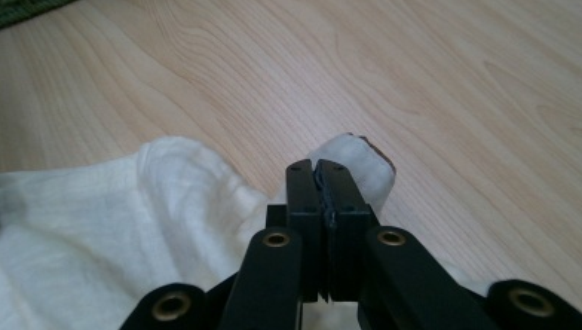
Please report the distance between the lens and the spot at (33, 46). (Unit: cm) Just the number.

21.1

Give the range difference of the spot at (471, 143) relative to the spot at (312, 320). (Unit: cm) Just the number.

3.8

Estimate the distance between the camera and the spot at (492, 174). (Unit: cm) Just the number.

16.3

Quick check: how far is the spot at (260, 18) from the spot at (312, 320)? (Unit: cm) Just the number.

18.8

Find which of the spot at (260, 18) and the spot at (250, 119) lies farther from the camera.

spot at (260, 18)

Estimate the distance that separates the spot at (250, 119) and the spot at (471, 143). (Unit: cm) Just the number.

12.0

Quick one: depth of the spot at (536, 48)? (Unit: cm) Just the number.

20.3

Distance between the spot at (492, 174) and the spot at (33, 46) please
(Unit: cm) Just the number.

28.9

